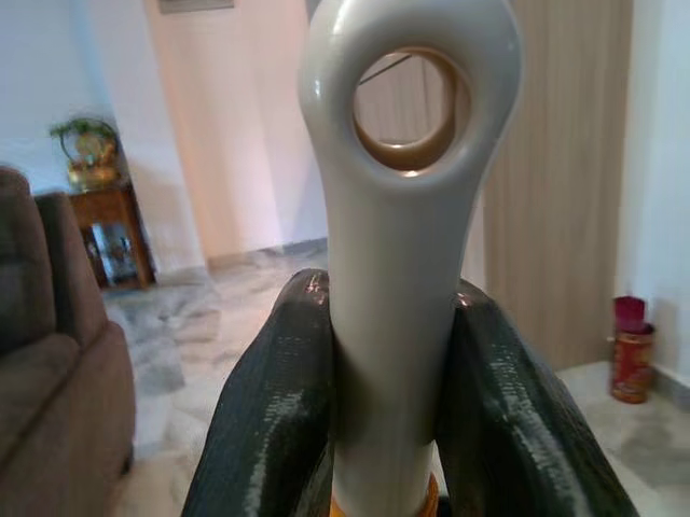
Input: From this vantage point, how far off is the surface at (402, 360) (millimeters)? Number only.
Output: 69
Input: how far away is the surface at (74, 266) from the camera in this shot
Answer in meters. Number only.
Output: 1.02
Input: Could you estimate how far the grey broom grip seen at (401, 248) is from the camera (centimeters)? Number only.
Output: 6
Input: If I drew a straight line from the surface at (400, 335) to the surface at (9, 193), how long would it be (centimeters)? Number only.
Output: 107
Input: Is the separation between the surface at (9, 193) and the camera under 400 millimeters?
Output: no
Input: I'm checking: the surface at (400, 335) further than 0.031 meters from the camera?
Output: yes
